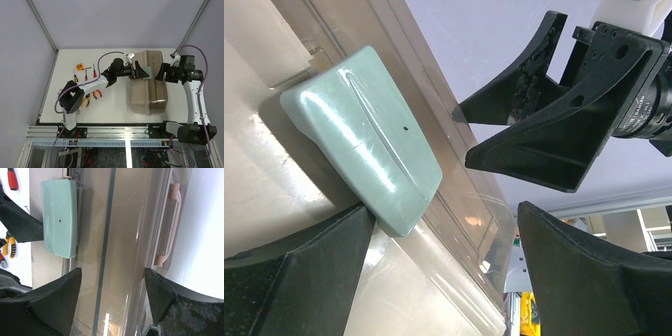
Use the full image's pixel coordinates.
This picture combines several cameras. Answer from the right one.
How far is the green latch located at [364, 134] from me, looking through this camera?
12.1 cm
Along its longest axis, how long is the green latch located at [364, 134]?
8.4 cm
